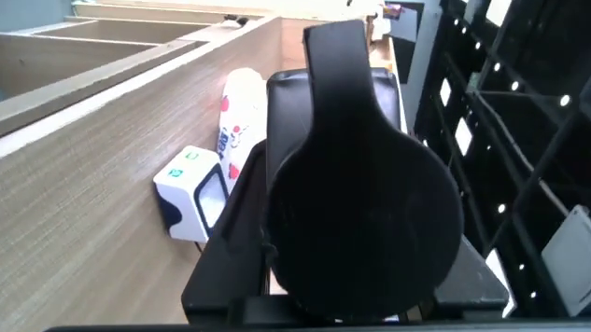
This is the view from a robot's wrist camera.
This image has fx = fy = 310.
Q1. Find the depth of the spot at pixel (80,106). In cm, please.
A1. 28.1 cm

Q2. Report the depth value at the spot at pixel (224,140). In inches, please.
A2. 20.9 in

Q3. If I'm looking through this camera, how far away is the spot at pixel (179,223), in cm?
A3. 43.3 cm

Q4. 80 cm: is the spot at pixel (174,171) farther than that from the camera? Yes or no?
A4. No

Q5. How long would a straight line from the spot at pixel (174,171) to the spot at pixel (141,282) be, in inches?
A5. 6.7 in

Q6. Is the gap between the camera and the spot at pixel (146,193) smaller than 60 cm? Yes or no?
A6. Yes

